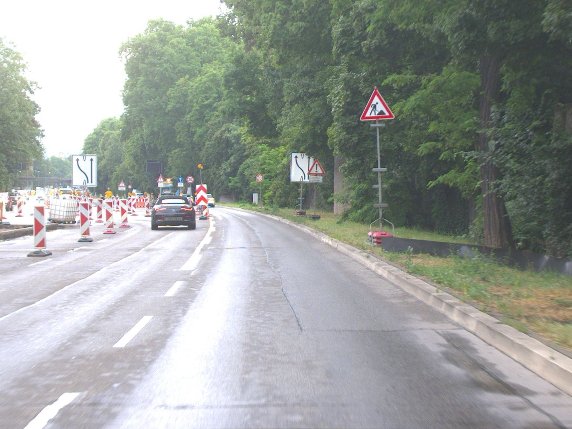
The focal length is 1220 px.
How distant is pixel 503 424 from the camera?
827 cm

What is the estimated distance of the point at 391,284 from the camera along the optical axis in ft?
65.5

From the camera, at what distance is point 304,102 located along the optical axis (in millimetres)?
73022

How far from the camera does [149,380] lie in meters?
9.99

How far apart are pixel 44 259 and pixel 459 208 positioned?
66.8 ft

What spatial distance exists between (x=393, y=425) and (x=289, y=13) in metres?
44.8

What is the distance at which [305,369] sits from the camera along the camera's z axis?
10800 millimetres

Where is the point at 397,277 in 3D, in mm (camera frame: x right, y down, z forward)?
(1934, 1089, 21273)

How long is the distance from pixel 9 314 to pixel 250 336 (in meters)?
4.01

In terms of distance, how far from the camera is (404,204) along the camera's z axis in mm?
45210

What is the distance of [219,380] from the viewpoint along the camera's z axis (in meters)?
10.2

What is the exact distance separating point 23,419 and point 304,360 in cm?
366

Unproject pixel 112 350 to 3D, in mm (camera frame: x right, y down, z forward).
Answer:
(-1716, 1335, 12138)

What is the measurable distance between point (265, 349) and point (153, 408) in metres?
3.53

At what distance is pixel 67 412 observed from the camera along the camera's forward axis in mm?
8521

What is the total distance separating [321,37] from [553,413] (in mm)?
43503

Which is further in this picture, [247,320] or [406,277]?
[406,277]

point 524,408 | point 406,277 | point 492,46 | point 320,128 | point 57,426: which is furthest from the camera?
point 320,128

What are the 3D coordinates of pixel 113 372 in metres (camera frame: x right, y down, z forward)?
(-1.48, 1.35, 10.55)

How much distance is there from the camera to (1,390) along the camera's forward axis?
9669 mm

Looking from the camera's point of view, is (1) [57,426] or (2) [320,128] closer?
(1) [57,426]

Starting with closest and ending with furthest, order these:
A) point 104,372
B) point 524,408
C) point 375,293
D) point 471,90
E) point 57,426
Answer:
point 57,426 → point 524,408 → point 104,372 → point 375,293 → point 471,90

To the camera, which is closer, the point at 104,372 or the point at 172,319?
the point at 104,372
